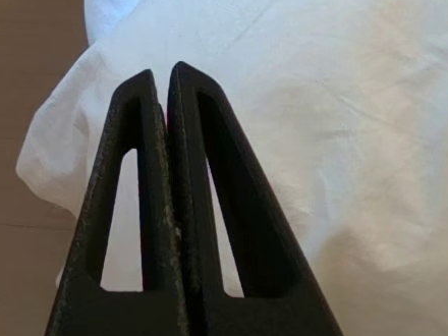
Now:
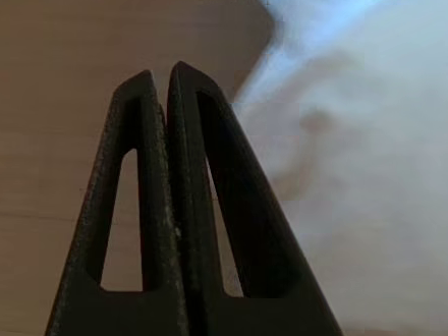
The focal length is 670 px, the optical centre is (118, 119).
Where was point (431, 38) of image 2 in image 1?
[159, 41]
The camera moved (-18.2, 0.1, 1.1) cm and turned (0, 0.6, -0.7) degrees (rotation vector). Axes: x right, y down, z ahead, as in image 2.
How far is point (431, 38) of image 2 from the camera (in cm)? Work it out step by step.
Match in image 1: (159, 41)
Lens distortion: small
Corrected for the turn = (159, 41) rotated by (0, -0.6, 0.7) degrees = (153, 42)
Parallax in x = 153 − 431 = -278 px
Pixels from centre = 153 − 118 = 35 px
Depth = (focal length × move right − pixels from centre × move ahead) / parallax = (670 × (-18.2) − 35 × 1.1) / (-278) = (-12194 − 38.5) / (-278) = -12232.5 / (-278) = 44.0 cm
